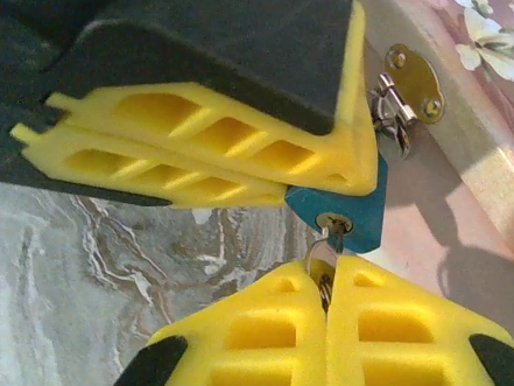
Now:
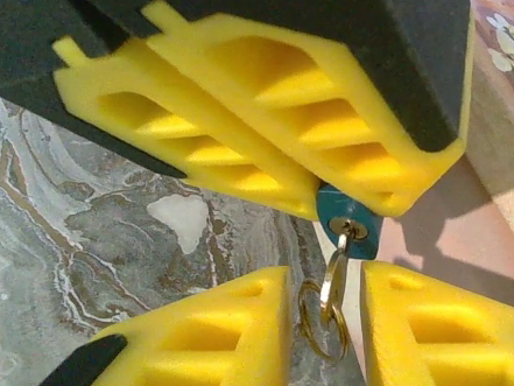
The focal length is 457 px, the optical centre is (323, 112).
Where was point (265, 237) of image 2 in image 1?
[271, 208]
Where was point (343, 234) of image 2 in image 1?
moved
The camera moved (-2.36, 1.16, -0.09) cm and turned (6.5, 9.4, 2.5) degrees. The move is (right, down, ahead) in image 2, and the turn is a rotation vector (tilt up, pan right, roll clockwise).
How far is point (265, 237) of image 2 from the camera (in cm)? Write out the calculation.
Match in image 1: (271, 208)
Lens distortion: small
Corrected for the turn = (271, 208) rotated by (-6.5, -9.4, -2.5) degrees = (196, 272)
Disparity in x = 196 − 265 = -69 px
Pixels from centre = 196 − 323 = -127 px
Depth = (focal length × move right − pixels from centre × move ahead) / disparity = (457 × (-2.36) − (-127) × (-0.09)) / (-69) = (-1078.52 − 11.43) / (-69) = -1089.95 / (-69) = 15.8 cm
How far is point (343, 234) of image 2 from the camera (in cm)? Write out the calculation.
Match in image 1: it moved, so can't triangulate
Estimated depth ≈ 8.7 cm
